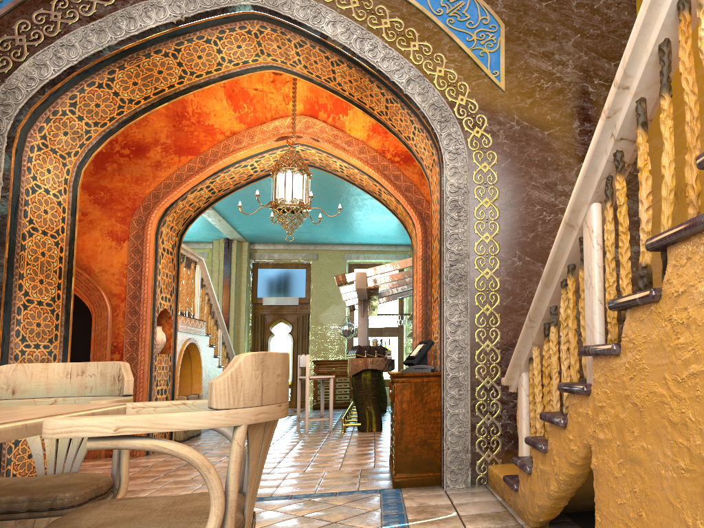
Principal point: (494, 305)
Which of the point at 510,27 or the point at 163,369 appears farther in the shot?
the point at 163,369

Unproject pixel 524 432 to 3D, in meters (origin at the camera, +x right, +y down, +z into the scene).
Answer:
(0.25, 0.94, 4.35)

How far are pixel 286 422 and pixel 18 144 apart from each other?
7886 mm

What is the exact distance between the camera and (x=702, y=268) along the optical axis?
1.88 metres

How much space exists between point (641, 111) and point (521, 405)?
8.16 feet

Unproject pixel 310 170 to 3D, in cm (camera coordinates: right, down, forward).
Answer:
(-314, -231, 994)

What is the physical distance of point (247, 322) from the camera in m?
15.3

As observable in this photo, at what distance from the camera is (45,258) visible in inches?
212

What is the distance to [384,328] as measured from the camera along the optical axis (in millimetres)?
16260

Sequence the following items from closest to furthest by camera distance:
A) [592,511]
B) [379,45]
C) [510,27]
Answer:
[592,511], [379,45], [510,27]

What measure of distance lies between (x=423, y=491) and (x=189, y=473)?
9.71 ft

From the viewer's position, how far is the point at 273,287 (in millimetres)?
15823

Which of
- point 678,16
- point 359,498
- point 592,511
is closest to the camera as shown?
point 678,16

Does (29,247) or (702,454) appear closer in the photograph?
(702,454)

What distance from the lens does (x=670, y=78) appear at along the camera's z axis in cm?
231

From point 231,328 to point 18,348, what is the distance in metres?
10.2

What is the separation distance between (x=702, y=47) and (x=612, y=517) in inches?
75.1

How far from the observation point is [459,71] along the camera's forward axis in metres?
5.70

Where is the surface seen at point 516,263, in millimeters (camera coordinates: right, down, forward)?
(219, -407, 5633)

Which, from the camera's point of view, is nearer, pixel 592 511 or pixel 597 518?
pixel 597 518

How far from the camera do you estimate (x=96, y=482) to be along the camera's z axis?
8.06 ft

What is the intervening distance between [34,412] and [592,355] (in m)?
2.11

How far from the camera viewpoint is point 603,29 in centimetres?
606
